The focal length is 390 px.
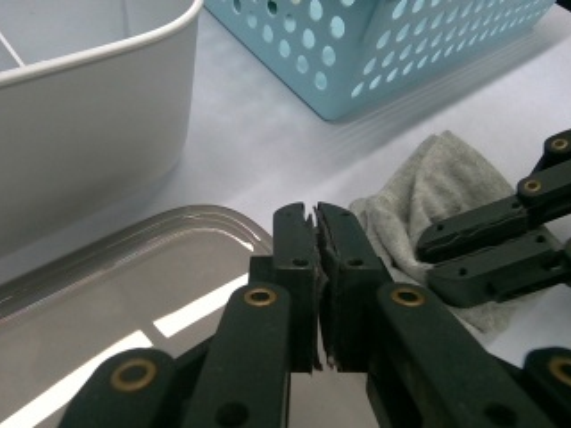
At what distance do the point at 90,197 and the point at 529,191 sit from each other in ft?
0.529

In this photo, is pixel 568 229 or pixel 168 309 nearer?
pixel 168 309

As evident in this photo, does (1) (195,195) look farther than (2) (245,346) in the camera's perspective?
Yes

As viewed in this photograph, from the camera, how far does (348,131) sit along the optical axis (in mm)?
222

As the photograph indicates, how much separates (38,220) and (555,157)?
0.626 feet

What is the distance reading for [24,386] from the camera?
11.9 cm

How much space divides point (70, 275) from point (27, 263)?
17mm

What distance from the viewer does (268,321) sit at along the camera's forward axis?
2.46 inches

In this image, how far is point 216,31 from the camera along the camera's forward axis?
0.807 feet

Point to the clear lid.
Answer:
(115, 302)

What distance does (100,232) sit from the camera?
15.4 centimetres

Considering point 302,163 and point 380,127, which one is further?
point 380,127

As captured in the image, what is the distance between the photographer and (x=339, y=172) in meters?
0.203

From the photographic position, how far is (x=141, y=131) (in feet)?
0.441

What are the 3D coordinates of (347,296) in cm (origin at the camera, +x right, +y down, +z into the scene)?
(1.2, 1.6, 7.5)

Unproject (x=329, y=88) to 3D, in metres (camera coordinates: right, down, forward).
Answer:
(0.023, -0.066, 0.203)

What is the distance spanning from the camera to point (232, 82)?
8.75 inches
